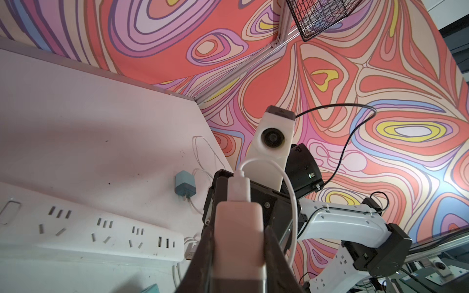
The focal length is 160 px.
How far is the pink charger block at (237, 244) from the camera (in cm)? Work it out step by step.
True size ≈ 2.4 cm
Opposite edges: (216, 246), (264, 243)
Size in the image = √((264 - 216)² + (246 - 243)²) = 48 px
Distance from the camera = focal length × true size / size in the image = 160 × 2.4 / 48 = 8.0 cm
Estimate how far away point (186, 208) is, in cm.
35.0
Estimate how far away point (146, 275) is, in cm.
21.8
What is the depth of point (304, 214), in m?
0.303
